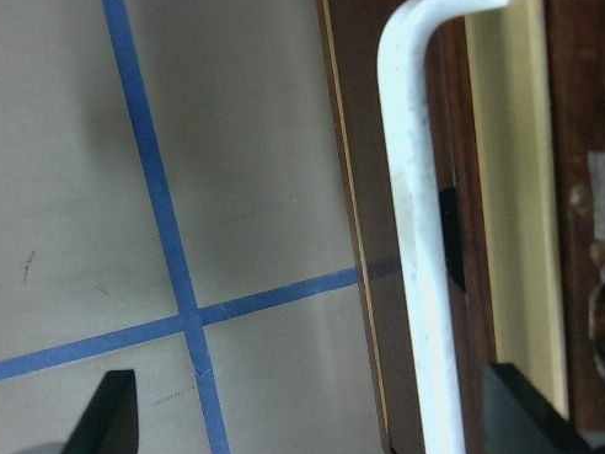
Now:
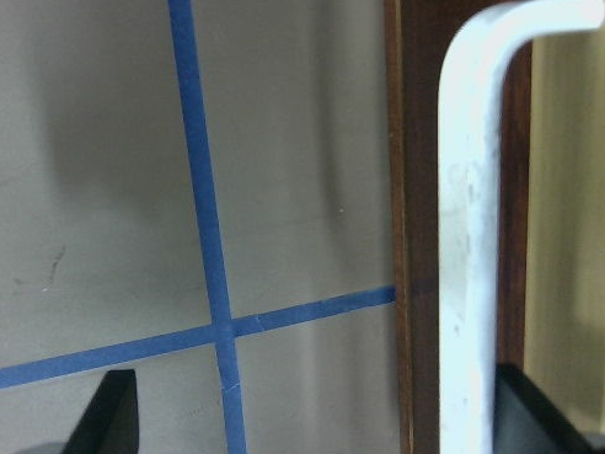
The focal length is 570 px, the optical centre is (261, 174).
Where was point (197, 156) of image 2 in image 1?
[148, 159]
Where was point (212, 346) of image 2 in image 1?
[181, 335]
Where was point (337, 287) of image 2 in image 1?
[298, 272]
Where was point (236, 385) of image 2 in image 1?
[209, 370]
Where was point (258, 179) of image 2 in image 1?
[210, 175]
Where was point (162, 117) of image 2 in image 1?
[112, 125]
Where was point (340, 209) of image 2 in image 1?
[292, 199]
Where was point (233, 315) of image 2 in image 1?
[199, 305]
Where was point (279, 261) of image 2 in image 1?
[238, 251]
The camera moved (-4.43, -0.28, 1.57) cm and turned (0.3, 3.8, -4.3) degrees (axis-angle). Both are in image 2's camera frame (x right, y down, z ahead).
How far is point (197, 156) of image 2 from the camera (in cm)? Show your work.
Match in image 1: (148, 159)
Lens distortion: small
Without the rotation = (148, 159) rotated by (-0.3, -3.8, 4.3) degrees = (110, 152)
Parallax in x = 110 - 197 = -87 px
Pixels from centre = 110 - 261 = -151 px
Depth = (focal length * move right - pixels from centre * move ahead) / parallax = (570 * (-4.43) - (-151) * 1.57) / (-87) = (-2525.1 - (-237.07)) / (-87) = -2288.03 / (-87) = 26.3 cm
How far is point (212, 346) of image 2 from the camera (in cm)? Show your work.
Match in image 1: (181, 335)
Lens distortion: small
Without the rotation = (181, 335) rotated by (-0.3, -3.8, 4.3) degrees = (130, 332)
Parallax in x = 130 - 212 = -82 px
Pixels from centre = 130 - 261 = -131 px
Depth = (focal length * move right - pixels from centre * move ahead) / parallax = (570 * (-4.43) - (-131) * 1.57) / (-82) = (-2525.1 - (-205.67)) / (-82) = -2319.43 / (-82) = 28.3 cm
